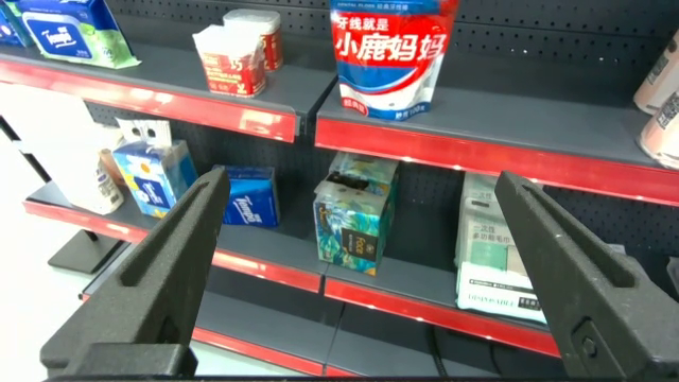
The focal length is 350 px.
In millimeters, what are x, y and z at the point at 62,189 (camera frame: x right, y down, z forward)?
(-662, -19, 823)

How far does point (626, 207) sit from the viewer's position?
29.96 inches

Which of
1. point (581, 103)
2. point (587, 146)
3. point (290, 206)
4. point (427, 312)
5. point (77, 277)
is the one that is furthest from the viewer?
point (77, 277)

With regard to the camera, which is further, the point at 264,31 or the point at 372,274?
the point at 372,274

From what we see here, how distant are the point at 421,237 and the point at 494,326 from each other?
24.1 centimetres

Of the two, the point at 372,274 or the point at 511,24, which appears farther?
the point at 372,274

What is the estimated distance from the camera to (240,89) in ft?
1.597

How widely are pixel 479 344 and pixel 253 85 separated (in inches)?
36.04

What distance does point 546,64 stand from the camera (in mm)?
597

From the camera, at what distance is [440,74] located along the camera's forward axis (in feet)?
1.886

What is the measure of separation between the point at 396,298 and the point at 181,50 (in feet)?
2.019

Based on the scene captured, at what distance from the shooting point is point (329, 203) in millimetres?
629

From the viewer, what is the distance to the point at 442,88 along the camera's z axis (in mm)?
537

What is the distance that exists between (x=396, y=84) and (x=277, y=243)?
1.574ft

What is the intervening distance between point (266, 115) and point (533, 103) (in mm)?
384

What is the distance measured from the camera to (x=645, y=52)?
0.555m

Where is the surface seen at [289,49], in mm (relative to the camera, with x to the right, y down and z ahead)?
(-91, -270, 633)

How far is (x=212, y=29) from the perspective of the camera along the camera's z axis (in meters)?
0.482

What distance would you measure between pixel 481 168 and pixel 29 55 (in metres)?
0.744

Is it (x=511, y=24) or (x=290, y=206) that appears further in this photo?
(x=290, y=206)

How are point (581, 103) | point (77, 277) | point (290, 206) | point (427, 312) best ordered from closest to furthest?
point (581, 103)
point (427, 312)
point (290, 206)
point (77, 277)

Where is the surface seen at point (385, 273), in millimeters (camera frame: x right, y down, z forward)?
(98, 161, 733)

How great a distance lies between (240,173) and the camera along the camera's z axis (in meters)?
0.759
